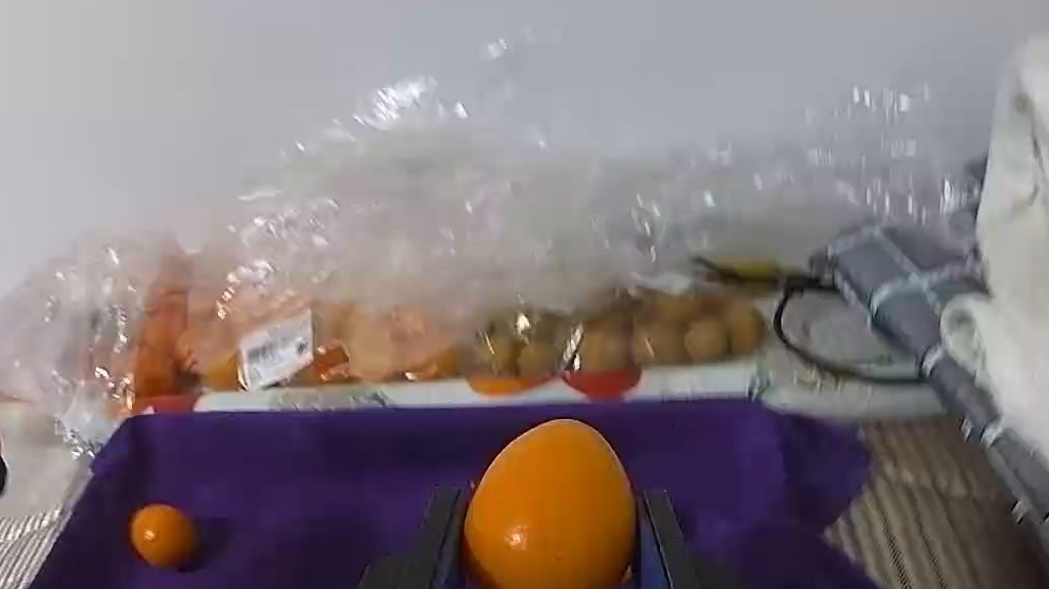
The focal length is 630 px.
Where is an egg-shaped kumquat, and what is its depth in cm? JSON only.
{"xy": [549, 520], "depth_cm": 10.0}
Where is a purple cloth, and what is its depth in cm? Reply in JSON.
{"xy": [354, 469], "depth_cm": 28.7}
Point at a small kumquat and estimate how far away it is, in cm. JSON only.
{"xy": [162, 536], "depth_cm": 24.5}
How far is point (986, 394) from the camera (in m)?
0.20
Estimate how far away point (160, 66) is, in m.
0.35
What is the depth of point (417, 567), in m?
0.09
